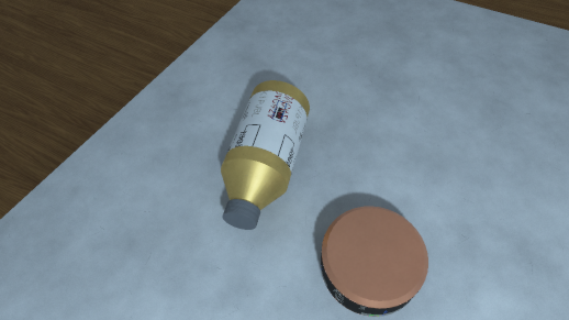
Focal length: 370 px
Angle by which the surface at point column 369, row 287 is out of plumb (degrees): 90°
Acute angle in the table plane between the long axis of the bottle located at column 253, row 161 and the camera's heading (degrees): 18°
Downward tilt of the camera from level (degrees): 54°
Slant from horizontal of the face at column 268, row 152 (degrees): 24°
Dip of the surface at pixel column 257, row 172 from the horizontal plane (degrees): 38°
